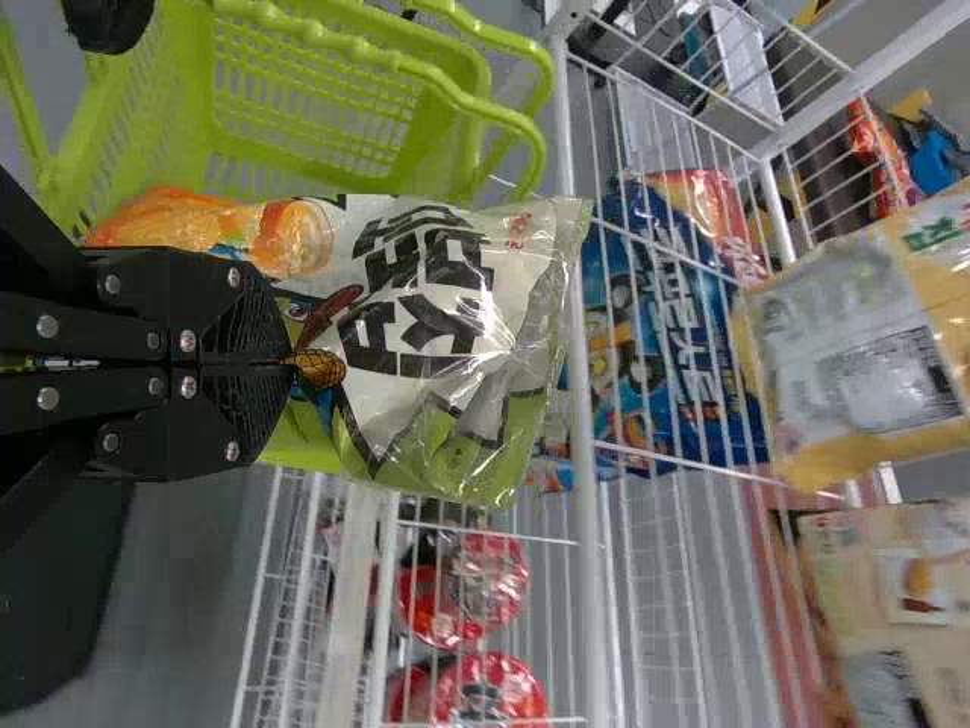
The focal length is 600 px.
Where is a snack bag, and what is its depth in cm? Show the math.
Pixel: (854, 340)
Edges: (844, 236), (908, 458)
Span in pixels = sqrt((908 - 844)^2 + (458 - 236)^2) = 231 px
True span: about 15.6 cm
Depth = focal length * true span / span in pixels = 600 * 15.6 / 231 = 40.5 cm
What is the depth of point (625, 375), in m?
0.506
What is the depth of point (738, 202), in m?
0.559
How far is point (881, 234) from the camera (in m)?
0.397
